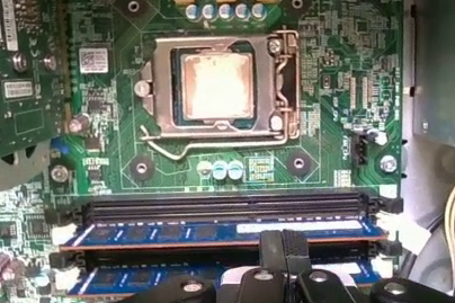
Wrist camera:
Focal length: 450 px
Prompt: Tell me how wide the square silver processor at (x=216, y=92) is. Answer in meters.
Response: Approximately 0.032 m.

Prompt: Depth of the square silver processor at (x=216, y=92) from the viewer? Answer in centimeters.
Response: Approximately 20.4 cm.

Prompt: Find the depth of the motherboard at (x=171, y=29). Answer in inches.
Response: Approximately 8.1 in.

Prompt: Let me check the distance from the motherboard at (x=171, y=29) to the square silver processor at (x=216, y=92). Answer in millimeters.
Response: Approximately 36 mm.

